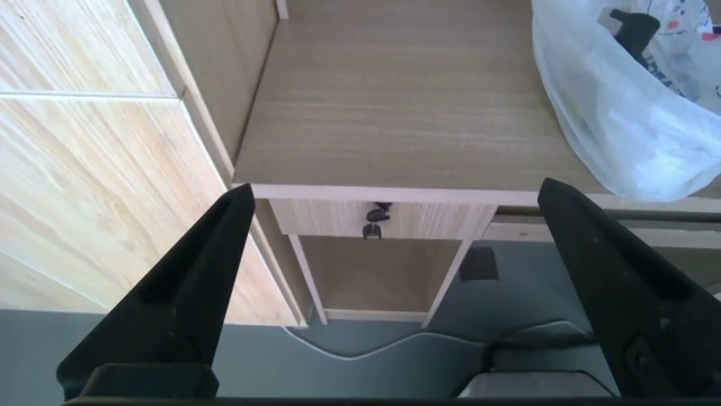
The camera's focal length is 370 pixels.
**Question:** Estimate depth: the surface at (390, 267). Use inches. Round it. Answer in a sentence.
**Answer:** The camera sees the surface at (390, 267) at a depth of 40 in.

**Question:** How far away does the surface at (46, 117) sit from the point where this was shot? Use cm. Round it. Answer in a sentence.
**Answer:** The depth of the surface at (46, 117) is 36 cm.

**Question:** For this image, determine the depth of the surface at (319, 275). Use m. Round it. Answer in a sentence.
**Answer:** Along the camera's viewing axis, the surface at (319, 275) is 0.82 m out.

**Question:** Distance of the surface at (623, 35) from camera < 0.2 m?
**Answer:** No

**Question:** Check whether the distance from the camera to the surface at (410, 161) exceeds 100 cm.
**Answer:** No

